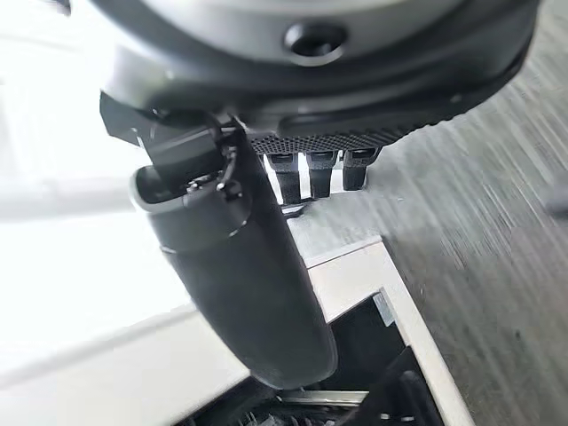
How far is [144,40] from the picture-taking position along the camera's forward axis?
4.0cm

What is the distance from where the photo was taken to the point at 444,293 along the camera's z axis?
2.004ft

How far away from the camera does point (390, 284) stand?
60.8 centimetres

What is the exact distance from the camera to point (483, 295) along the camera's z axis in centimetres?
56.3

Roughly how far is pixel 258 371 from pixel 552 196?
0.632m

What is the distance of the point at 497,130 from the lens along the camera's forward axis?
1.685 feet

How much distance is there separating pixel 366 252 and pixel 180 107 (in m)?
0.605

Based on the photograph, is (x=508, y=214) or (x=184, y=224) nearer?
(x=184, y=224)

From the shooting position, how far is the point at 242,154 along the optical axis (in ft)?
0.198

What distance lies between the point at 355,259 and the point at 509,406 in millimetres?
446

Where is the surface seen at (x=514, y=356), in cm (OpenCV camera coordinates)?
(46.8, 27.5, 54.1)

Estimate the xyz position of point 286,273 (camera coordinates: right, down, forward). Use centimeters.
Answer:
(0.1, 1.3, 6.7)

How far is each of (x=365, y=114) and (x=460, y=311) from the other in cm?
69.4

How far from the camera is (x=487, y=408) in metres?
0.584

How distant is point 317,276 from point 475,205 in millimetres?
364

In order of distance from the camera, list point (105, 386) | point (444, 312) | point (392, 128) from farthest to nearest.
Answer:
1. point (444, 312)
2. point (105, 386)
3. point (392, 128)

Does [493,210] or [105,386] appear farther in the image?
[493,210]

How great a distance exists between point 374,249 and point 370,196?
0.482ft

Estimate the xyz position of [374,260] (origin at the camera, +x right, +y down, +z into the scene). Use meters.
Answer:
(0.206, 0.090, 0.613)

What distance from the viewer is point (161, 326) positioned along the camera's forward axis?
0.305 meters

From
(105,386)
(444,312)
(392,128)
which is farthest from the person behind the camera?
(444,312)

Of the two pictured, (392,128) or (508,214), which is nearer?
(392,128)

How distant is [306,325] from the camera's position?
7.1 cm
